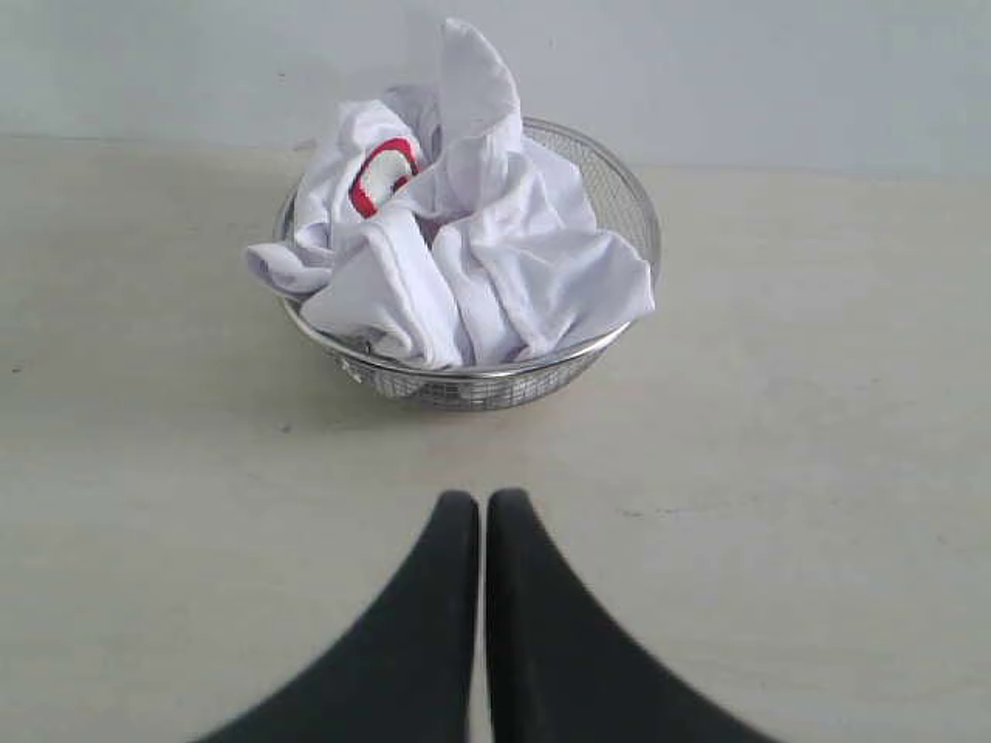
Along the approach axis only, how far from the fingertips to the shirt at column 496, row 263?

About 23.6 centimetres

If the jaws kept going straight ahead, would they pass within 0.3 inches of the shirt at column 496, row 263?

Nope

